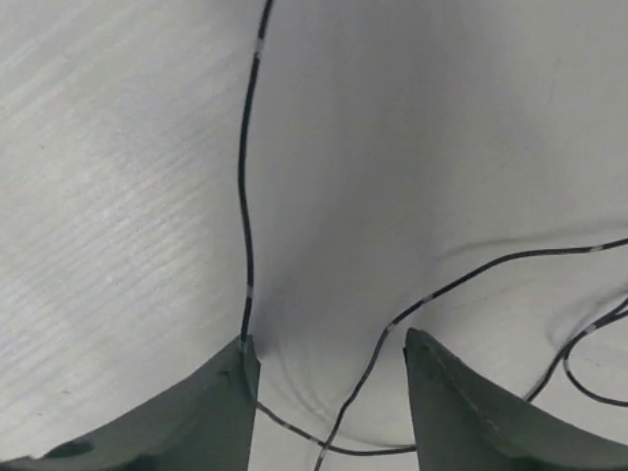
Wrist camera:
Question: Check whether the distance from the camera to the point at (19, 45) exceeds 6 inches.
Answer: No.

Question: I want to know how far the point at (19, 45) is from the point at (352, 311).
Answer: 3.9 inches.

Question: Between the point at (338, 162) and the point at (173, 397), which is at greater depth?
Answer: The point at (338, 162).

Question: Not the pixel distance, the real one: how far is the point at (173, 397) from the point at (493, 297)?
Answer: 3.7 inches.

